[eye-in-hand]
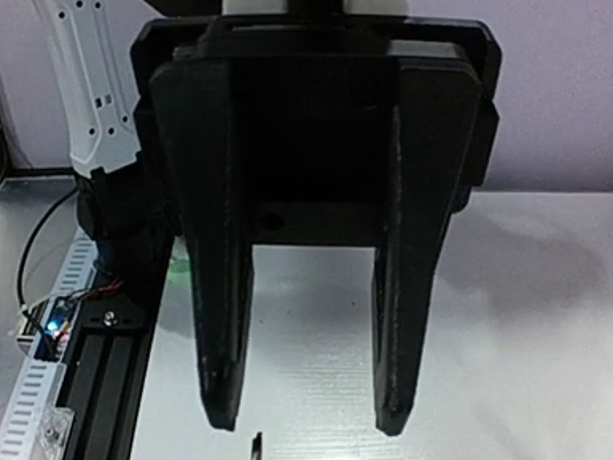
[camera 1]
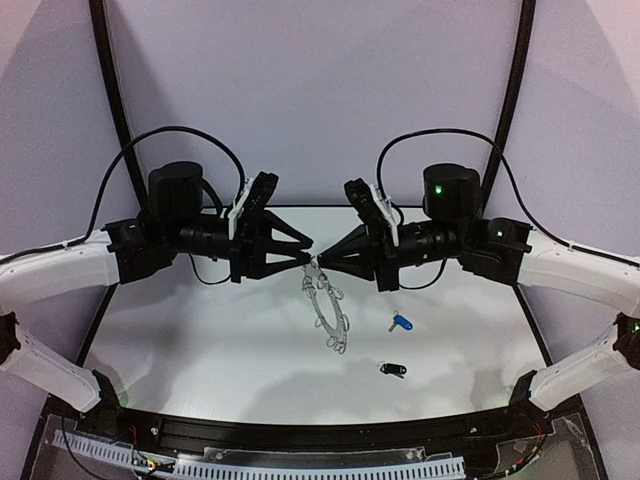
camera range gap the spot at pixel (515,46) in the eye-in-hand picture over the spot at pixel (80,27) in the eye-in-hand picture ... 26.8 cm.
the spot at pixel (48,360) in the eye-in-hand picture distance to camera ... 49.0 cm.
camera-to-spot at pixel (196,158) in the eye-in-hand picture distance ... 11.2 cm.
